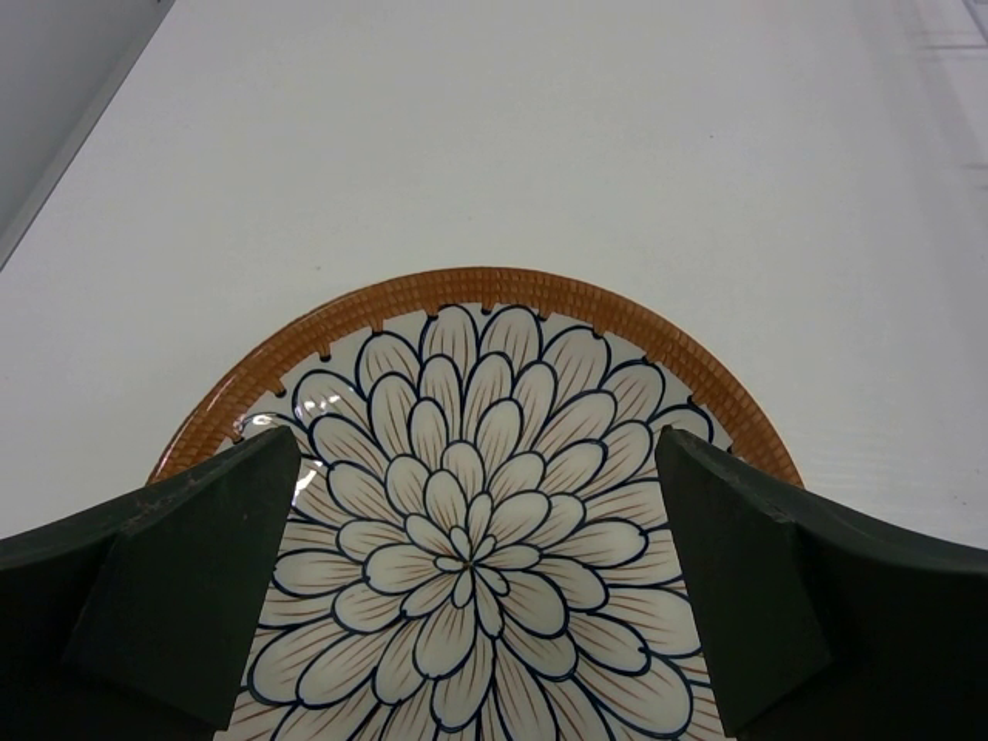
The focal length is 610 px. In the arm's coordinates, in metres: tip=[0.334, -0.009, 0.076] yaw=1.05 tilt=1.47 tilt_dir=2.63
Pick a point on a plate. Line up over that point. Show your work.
Plate: at (479, 579)
Spot straight below the gripper: (489, 534)
Gap right in the picture ≈ -0.003 m
Gap up in the picture ≈ -0.015 m
Picture right, in the arm's axes = (cos(yaw), sin(yaw)) = (cos(1.05), sin(1.05)) = (0.498, 0.867)
Picture up, in the arm's axes = (-sin(yaw), cos(yaw)) = (-0.867, 0.498)
Move = gap right * picture right + gap up * picture up = -0.003 * (0.498, 0.867) + (-0.015) * (-0.867, 0.498) = (0.012, -0.010) m
New position = tip + move = (0.334, -0.009) + (0.012, -0.010) = (0.346, -0.019) m
Length of the move = sqrt(0.012^2 + (-0.010)^2) = 0.016 m
Lined up to begin with (within 0.02 m)? 0.016 < 0.02, so yes
